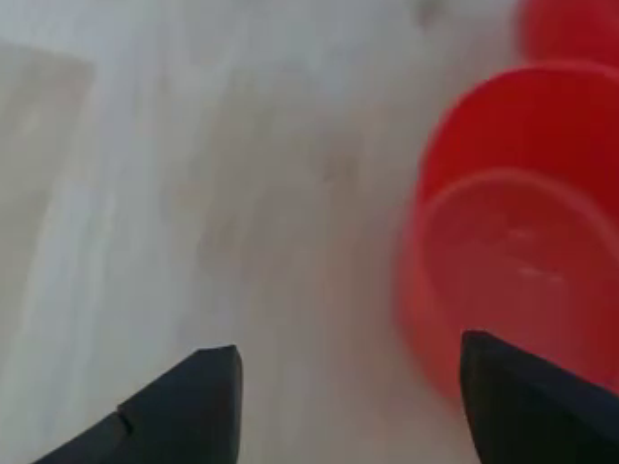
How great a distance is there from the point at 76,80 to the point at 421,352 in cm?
14.1

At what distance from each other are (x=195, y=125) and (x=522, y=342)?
12.8 centimetres

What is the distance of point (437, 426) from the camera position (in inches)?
6.92

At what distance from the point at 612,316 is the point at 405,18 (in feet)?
0.44

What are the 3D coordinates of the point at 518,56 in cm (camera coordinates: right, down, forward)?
(8.4, -7.0, 23.9)

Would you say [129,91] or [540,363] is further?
[129,91]

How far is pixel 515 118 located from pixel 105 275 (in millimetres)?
138

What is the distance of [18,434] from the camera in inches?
5.87

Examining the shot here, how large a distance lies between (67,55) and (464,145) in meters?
0.13

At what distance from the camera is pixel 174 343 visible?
0.17 meters

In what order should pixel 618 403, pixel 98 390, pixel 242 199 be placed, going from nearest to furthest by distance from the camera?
1. pixel 618 403
2. pixel 98 390
3. pixel 242 199

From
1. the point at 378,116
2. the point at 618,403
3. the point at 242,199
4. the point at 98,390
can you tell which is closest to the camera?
the point at 618,403

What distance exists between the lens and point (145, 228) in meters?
0.18

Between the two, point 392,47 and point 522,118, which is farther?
point 392,47

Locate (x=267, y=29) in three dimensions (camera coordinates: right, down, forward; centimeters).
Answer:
(-1.5, -7.4, 21.5)

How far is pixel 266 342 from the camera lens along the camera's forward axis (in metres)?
0.17

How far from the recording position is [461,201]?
0.668 ft

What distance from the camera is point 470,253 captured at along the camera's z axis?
19.8 cm

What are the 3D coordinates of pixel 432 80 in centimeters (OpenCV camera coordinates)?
(4.6, -5.7, 22.4)

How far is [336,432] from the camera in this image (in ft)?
0.55

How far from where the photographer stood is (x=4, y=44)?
0.620 ft

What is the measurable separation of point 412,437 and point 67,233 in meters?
0.12

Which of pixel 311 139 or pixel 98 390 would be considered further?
pixel 311 139
